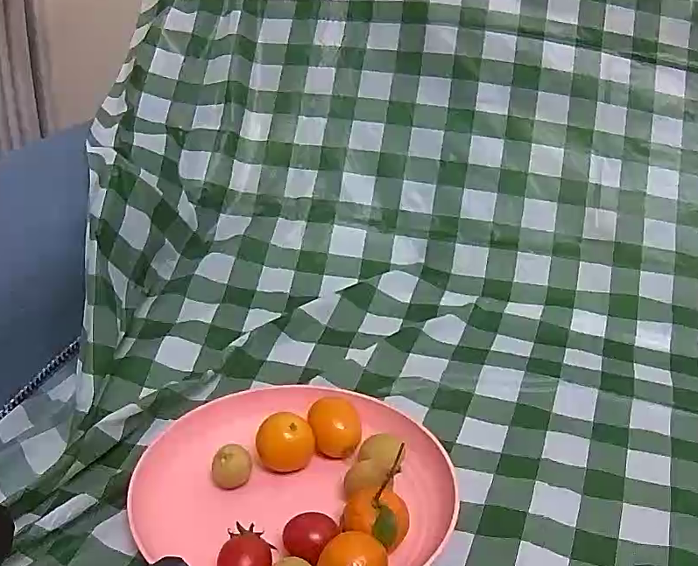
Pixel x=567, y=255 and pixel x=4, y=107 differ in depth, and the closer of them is pixel x=567, y=255.
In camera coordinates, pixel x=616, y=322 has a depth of 57 cm.
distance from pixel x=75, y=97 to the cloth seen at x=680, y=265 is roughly 100 cm
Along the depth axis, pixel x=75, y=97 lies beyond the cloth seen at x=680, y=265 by 50 cm.
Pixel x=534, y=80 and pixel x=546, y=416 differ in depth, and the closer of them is pixel x=546, y=416.
